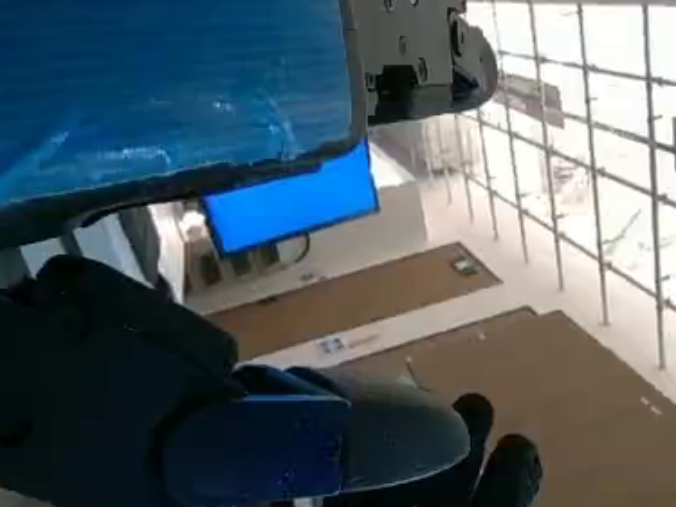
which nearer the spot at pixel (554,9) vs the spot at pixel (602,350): the spot at pixel (602,350)
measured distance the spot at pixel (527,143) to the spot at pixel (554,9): 0.88 meters
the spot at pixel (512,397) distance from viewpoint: 3.18 meters
